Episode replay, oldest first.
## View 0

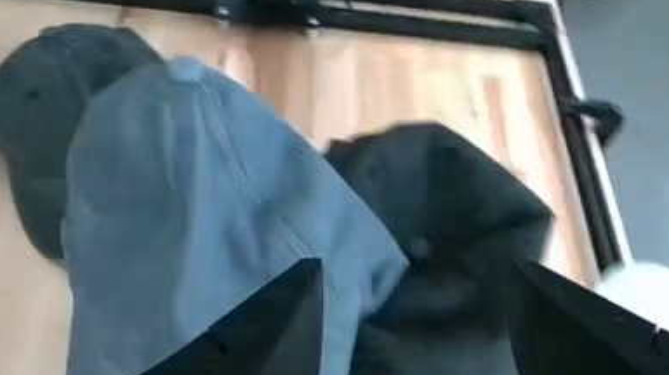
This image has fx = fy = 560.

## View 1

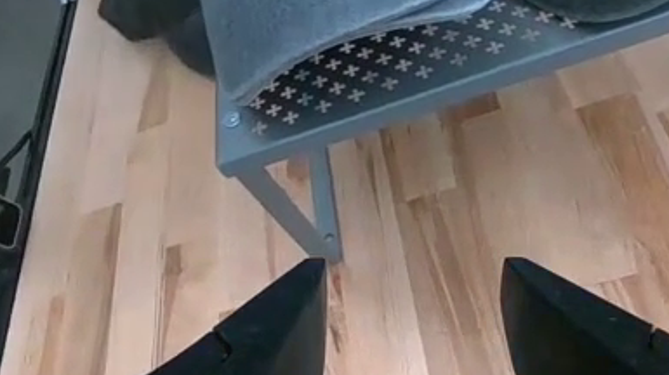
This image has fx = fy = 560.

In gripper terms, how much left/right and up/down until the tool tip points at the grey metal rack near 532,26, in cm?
right: 6.0 centimeters, up: 3.4 centimeters
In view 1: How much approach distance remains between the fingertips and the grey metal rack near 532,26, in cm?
15.4 centimeters
